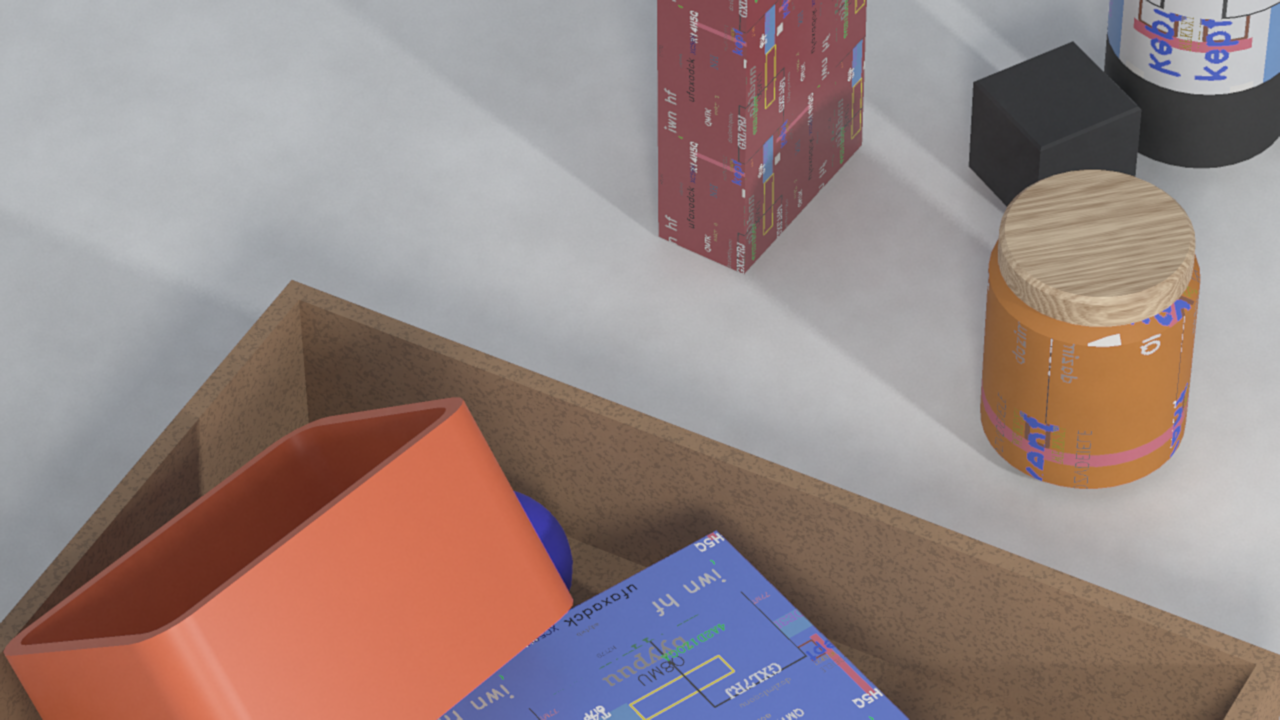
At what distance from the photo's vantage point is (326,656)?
158.9cm

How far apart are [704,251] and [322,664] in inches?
15.41

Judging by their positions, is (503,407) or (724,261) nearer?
(503,407)

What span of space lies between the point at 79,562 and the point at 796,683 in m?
0.258

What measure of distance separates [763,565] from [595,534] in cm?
7.2

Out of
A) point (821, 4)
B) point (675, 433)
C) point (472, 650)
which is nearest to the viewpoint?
point (472, 650)

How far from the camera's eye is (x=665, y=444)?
1.758 m

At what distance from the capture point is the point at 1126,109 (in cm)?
192.1

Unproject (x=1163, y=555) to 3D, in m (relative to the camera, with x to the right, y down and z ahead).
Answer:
(0.195, 0.073, 1.816)

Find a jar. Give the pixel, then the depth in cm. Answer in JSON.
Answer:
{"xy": [1089, 330], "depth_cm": 178.0}

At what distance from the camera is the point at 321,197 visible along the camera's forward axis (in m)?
1.958

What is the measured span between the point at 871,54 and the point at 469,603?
469mm

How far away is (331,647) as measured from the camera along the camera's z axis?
5.217 feet

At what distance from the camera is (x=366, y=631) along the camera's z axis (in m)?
1.599

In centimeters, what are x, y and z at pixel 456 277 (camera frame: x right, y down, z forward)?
(-7.2, -3.2, 192.5)

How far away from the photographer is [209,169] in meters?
1.971

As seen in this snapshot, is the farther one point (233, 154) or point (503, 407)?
point (233, 154)

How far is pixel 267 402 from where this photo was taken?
181.5 centimetres
